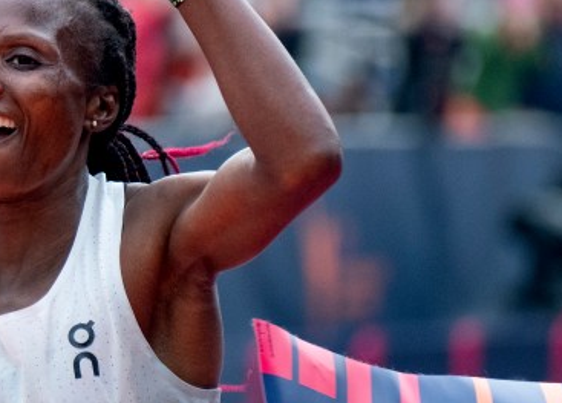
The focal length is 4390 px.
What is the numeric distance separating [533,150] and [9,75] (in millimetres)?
20414

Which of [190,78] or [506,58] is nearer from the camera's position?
[190,78]

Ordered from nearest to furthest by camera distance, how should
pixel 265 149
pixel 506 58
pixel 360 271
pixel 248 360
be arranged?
pixel 265 149, pixel 248 360, pixel 360 271, pixel 506 58

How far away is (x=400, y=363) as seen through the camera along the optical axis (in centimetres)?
2378

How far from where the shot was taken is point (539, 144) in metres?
27.4

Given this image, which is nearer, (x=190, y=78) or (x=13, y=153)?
(x=13, y=153)

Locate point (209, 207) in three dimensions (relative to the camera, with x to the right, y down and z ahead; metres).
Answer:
(-0.11, 0.01, 6.88)

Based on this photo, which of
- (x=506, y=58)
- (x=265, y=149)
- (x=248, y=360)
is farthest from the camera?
(x=506, y=58)

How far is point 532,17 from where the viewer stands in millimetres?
31788

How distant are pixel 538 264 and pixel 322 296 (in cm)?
276

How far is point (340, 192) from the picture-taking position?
24.6m

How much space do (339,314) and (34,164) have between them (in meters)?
17.8

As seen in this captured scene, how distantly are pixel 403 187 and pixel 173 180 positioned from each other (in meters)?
18.6

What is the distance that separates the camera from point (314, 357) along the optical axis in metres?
8.07

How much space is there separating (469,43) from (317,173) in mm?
23988

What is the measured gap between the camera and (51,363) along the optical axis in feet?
22.8

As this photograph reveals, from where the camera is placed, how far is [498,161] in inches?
1060

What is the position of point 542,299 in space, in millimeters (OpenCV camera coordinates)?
(1608, 603, 27064)

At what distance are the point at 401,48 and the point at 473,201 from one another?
286cm

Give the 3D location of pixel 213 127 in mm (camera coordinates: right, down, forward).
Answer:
(-356, -388, 23196)

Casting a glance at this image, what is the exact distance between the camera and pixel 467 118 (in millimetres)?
29976

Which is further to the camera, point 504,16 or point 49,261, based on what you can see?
point 504,16

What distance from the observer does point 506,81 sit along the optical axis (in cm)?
3096
